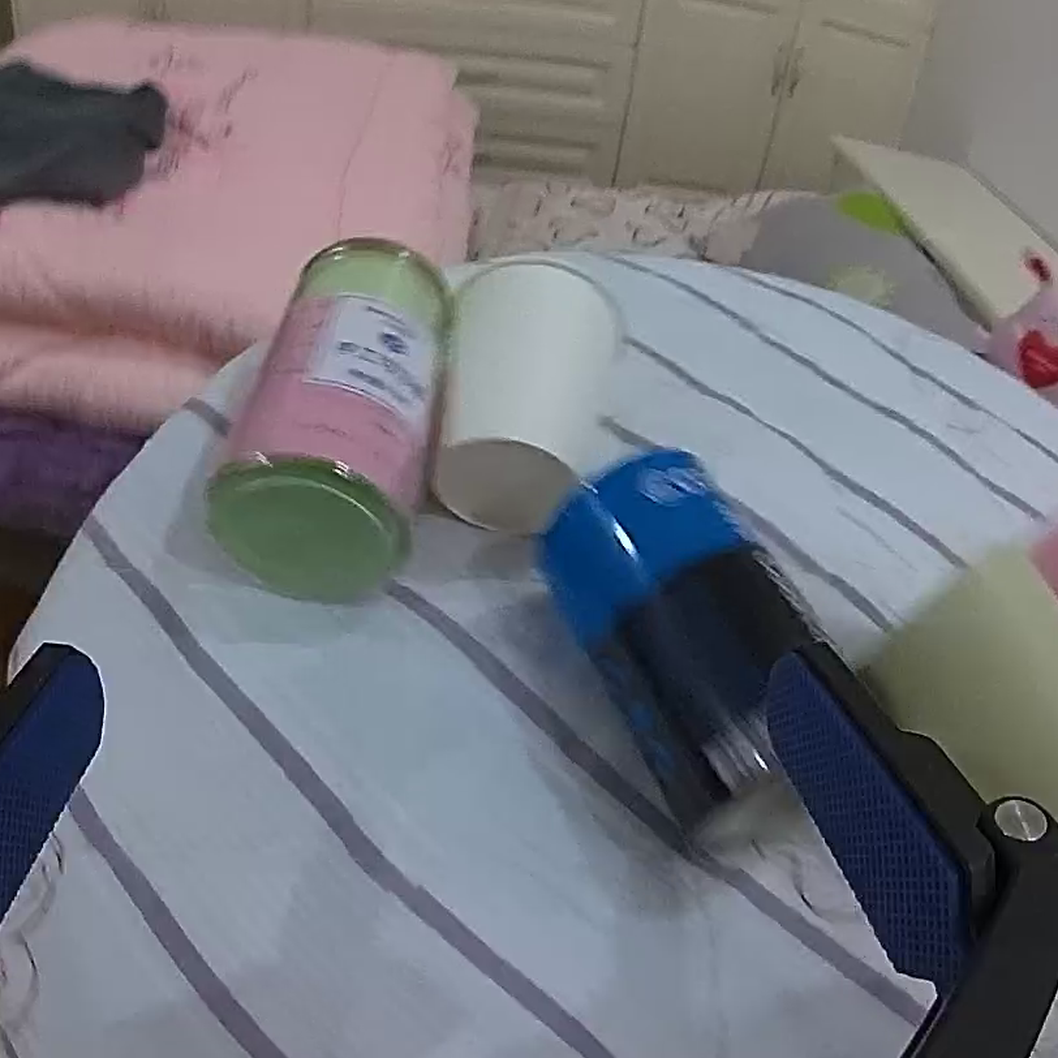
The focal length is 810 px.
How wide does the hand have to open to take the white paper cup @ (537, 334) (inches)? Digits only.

2.1

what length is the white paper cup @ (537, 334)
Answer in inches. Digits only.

4.1

